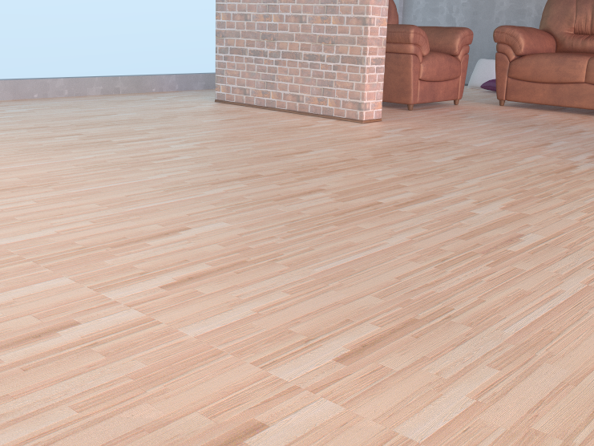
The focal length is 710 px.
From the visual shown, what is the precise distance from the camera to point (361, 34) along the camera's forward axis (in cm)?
441

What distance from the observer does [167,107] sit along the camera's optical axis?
16.3ft

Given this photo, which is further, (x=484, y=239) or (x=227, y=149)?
(x=227, y=149)

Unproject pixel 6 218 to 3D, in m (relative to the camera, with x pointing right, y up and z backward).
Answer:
(-0.87, 0.01, -2.15)

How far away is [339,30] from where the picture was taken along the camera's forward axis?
4.52 m

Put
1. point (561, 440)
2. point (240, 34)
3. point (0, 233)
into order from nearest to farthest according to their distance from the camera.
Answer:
1. point (561, 440)
2. point (0, 233)
3. point (240, 34)

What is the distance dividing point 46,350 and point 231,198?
123 centimetres

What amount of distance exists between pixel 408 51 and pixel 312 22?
88 centimetres

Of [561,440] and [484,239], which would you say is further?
[484,239]

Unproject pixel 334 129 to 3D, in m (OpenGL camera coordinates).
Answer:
(0.22, 0.56, -4.22)

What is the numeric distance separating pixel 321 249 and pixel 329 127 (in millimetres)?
2409

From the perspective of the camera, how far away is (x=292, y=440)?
1.06 metres

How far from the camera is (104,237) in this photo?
1.99 m

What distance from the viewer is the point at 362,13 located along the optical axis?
14.4 ft

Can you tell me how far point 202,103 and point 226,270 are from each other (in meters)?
3.69

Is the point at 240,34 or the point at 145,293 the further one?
the point at 240,34

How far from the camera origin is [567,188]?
9.27 ft

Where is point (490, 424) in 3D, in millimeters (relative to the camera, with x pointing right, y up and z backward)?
(304, -316, -1113)

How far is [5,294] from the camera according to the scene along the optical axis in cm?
157

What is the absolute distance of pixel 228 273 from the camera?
175 centimetres

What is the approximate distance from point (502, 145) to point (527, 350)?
2647 mm

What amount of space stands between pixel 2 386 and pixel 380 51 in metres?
3.73

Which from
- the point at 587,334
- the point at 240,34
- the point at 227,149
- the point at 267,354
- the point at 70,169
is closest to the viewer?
the point at 267,354
